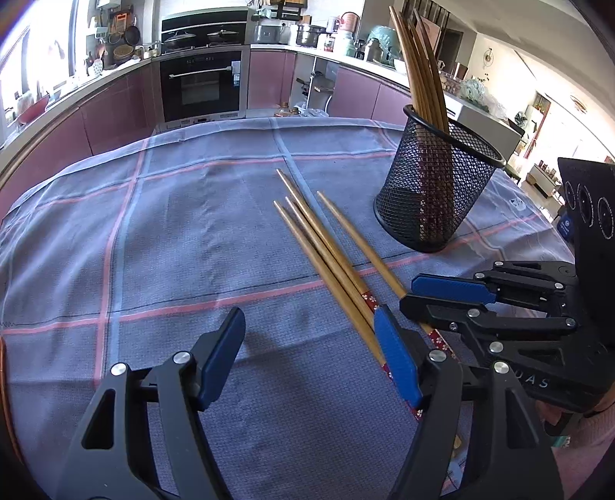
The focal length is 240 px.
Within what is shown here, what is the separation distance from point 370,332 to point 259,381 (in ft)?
0.223

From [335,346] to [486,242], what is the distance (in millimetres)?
204

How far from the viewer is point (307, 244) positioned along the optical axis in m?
0.168

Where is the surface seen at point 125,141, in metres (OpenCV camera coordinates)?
(-1.137, -0.661, 1.009)

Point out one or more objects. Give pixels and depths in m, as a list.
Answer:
- bench (173,239): 0.151 m

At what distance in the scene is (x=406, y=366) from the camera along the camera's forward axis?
7.3 cm

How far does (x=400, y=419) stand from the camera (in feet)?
0.322

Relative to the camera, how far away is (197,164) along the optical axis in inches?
8.25

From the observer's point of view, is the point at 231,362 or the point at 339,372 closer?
the point at 231,362

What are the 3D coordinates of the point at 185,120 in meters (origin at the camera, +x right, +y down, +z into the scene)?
(-1.194, -1.230, 1.791)

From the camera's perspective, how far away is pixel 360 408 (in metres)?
0.102

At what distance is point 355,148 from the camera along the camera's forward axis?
278mm

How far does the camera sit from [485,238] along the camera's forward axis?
0.210 m

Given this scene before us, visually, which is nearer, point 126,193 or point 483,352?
point 483,352

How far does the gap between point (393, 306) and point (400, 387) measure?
75 millimetres

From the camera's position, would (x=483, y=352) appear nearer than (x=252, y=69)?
Yes

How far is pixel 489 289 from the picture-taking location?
0.116 meters

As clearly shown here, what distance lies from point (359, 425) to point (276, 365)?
5.5cm
